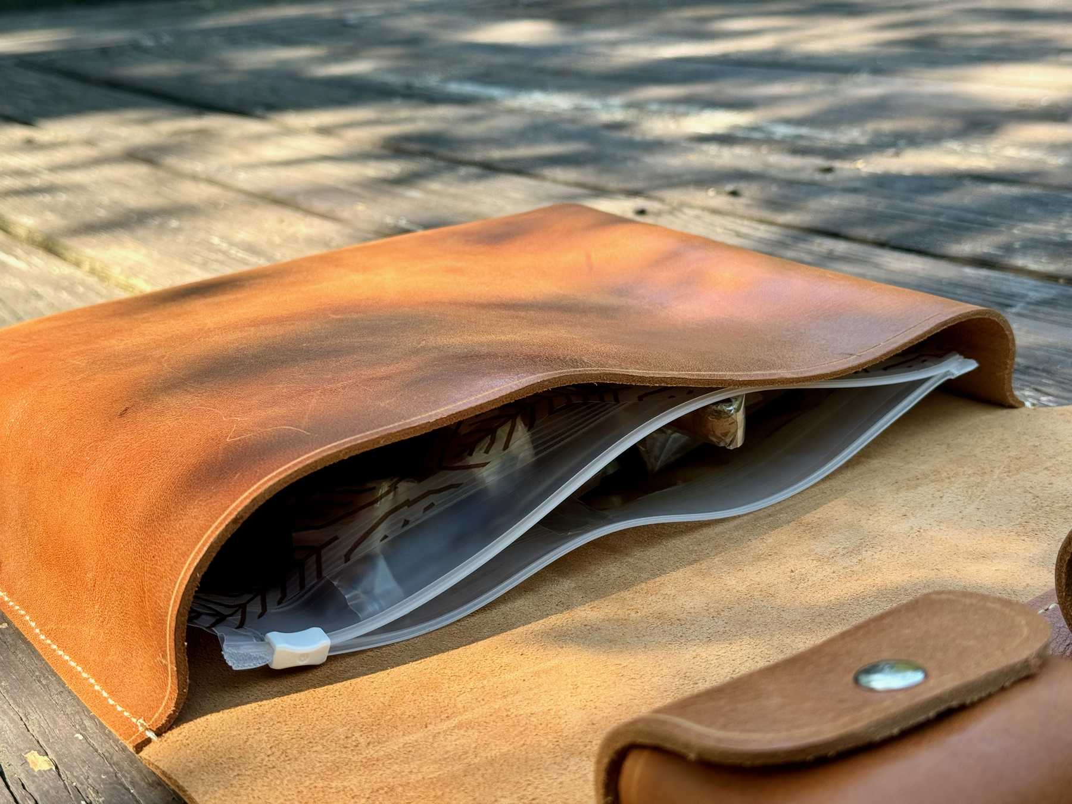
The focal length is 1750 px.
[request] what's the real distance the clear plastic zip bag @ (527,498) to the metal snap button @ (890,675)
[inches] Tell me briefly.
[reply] The distance is about 6.6 in.
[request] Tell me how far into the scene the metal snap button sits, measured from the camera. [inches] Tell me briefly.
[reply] Its depth is about 14.1 in.
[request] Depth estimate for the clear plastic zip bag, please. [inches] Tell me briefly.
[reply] That's 19.8 in.
